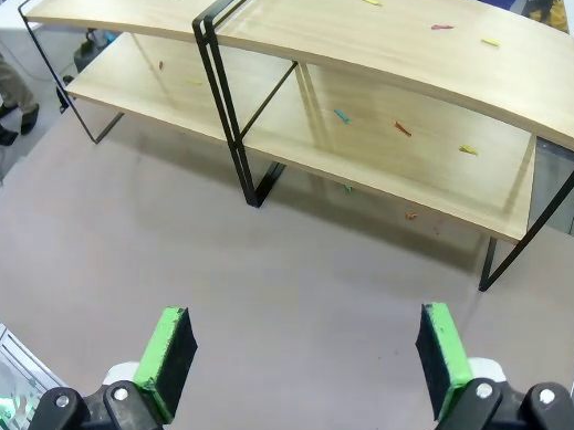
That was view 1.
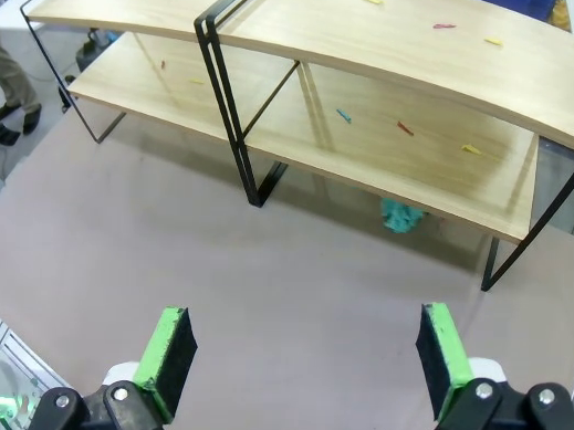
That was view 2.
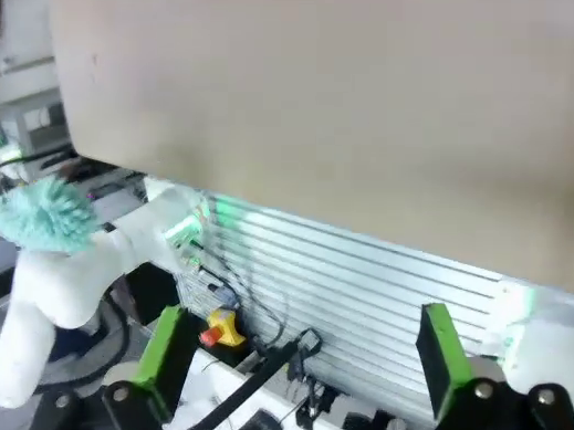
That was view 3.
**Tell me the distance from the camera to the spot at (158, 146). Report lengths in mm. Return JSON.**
{"value_mm": 618}

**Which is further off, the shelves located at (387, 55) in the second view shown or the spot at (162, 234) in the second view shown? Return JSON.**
{"value": "spot at (162, 234) in the second view shown"}

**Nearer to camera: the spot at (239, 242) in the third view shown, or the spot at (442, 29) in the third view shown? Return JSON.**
{"value": "spot at (442, 29) in the third view shown"}

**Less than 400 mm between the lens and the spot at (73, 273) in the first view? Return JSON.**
{"value": false}

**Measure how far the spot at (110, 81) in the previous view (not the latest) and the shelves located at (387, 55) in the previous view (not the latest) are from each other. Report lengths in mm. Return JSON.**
{"value_mm": 534}

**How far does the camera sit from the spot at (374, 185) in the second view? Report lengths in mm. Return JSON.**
{"value_mm": 494}

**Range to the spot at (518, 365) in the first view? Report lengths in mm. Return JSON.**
{"value_mm": 501}

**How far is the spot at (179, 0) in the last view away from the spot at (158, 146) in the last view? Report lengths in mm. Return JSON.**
{"value_mm": 241}

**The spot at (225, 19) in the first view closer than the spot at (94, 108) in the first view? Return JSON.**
{"value": true}

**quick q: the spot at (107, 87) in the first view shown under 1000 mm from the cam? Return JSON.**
{"value": true}

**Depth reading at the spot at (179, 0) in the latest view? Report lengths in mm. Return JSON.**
{"value_mm": 458}

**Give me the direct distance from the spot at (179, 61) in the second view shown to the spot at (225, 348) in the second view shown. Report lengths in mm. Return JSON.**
{"value_mm": 495}

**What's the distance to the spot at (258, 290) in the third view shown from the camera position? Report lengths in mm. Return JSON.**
{"value_mm": 854}

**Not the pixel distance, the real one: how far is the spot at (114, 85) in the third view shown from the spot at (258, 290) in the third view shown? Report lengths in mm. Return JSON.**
{"value_mm": 506}

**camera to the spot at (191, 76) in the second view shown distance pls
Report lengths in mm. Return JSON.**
{"value_mm": 641}

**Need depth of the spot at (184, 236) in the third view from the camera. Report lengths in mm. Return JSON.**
{"value_mm": 858}

